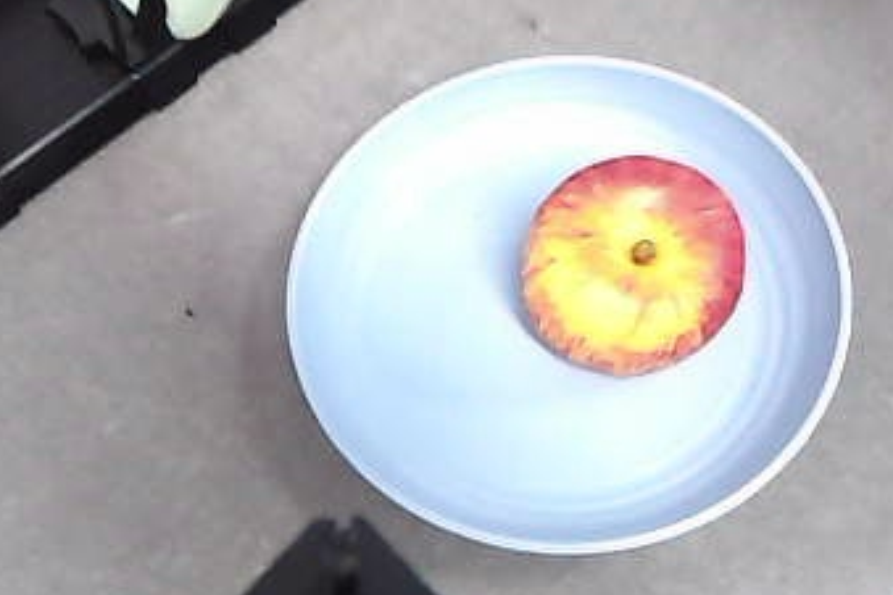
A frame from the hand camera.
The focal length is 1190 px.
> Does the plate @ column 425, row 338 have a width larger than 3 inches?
Yes.
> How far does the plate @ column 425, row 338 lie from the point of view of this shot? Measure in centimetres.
45.1
